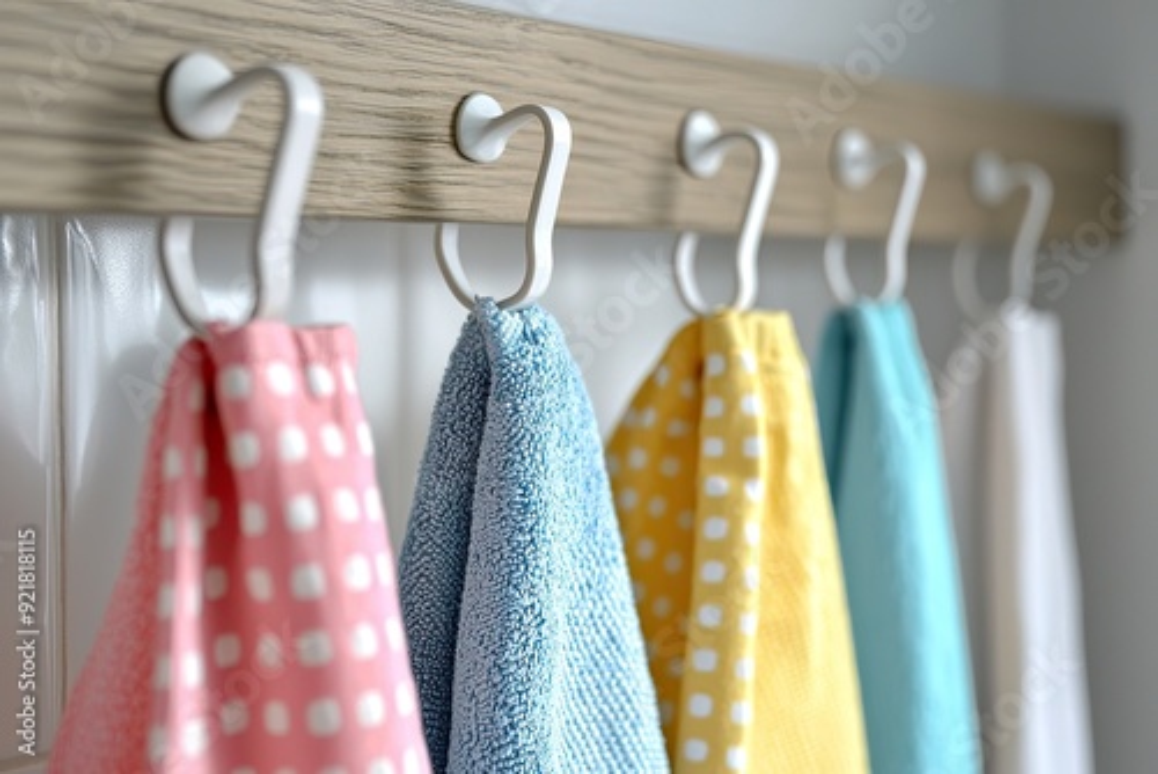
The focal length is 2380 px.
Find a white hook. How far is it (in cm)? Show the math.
Pixel: (286, 186)
Edges: (242, 320), (246, 70)
Apparent size = √((246 - 242)² + (320 - 70)²) = 250 px
Actual size ≈ 6.6 cm
Depth = focal length × actual size / apparent size = 2380 × 6.6 / 250 = 62.8 cm
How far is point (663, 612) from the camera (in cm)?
78.8
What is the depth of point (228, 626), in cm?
61.8
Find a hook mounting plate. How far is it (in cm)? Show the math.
Pixel: (195, 93)
Edges: (191, 54), (207, 137)
Apparent size = √((207 - 191)² + (137 - 54)²) = 85 px
Actual size ≈ 2.3 cm
Depth = focal length × actual size / apparent size = 2380 × 2.3 / 85 = 64.4 cm
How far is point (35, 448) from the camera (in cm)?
68.9
